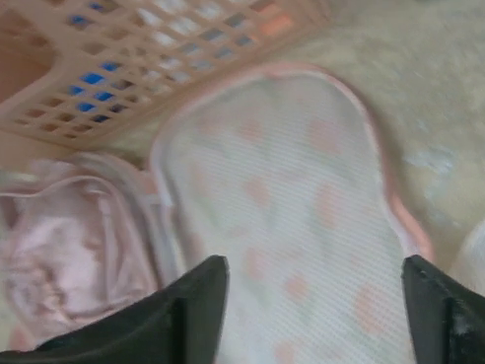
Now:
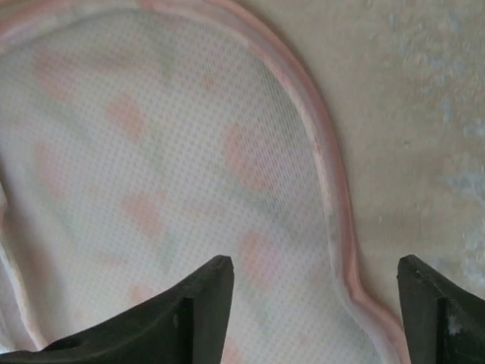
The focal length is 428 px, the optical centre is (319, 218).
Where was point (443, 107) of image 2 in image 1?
[397, 117]
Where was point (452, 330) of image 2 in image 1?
on the gripper
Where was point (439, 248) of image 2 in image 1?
[409, 202]
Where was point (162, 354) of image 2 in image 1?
on the gripper
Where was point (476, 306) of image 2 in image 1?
on the gripper
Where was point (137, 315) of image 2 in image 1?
on the gripper
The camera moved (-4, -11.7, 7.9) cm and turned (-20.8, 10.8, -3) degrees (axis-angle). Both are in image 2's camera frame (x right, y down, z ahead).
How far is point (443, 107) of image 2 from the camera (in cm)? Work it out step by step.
Same point in image 1: (397, 117)
Lens distortion: small
Corrected for the turn = (397, 117) rotated by (20.8, -10.8, 3) degrees = (331, -65)
Shift in y = -65 - 107 = -172 px
Pixels from centre = -65 - 218 = -283 px
Depth = (focal length · move down - pixels from centre · move ahead) / shift = (428 · (-11.7) - (-283) · 7.9) / (-172) = (-5007.6 - (-2235.7)) / (-172) = -2771.9 / (-172) = 16.1 cm
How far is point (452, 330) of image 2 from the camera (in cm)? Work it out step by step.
Same point in image 1: it moves with the camera, so can't triangulate
Estimated depth ≈ 9.1 cm
